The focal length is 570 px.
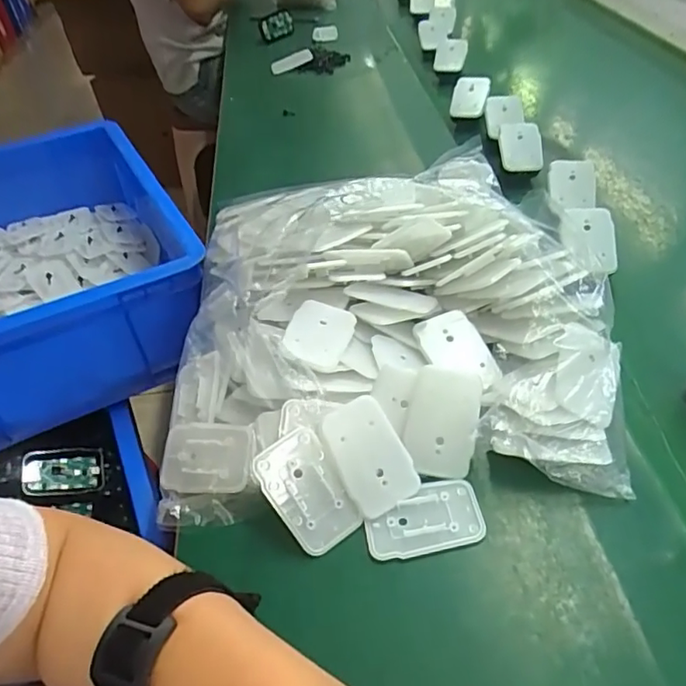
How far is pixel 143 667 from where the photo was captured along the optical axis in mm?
240

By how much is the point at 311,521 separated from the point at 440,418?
0.331 feet

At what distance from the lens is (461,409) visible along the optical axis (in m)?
0.354

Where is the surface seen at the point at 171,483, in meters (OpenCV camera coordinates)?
(-0.112, 0.092, 0.371)

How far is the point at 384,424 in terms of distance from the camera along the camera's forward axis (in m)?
0.353

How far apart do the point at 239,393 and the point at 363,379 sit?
3.59 inches

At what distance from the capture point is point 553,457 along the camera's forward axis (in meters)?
0.336

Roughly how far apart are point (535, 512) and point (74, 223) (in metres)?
0.629

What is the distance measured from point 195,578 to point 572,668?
192mm

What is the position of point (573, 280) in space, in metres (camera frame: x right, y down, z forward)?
(0.162, -0.044, 0.399)

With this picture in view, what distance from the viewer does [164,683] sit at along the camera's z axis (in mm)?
234

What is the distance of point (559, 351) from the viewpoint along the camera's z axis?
1.200 ft

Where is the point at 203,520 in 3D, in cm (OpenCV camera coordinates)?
(-8.7, 11.1, 35.3)

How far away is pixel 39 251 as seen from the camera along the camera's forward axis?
0.660m

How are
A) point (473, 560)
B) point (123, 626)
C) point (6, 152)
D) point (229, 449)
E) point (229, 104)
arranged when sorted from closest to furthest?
point (123, 626) < point (473, 560) < point (229, 449) < point (6, 152) < point (229, 104)

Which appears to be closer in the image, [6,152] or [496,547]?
[496,547]

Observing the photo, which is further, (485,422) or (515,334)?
(515,334)

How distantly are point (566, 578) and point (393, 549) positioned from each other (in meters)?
0.095

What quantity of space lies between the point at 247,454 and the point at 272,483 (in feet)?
0.094

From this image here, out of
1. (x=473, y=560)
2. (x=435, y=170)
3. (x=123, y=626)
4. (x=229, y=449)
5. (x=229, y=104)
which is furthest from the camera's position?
(x=229, y=104)

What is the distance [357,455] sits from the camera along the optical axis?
0.347 m

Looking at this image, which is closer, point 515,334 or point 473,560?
point 473,560

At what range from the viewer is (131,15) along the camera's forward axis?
1.146 m
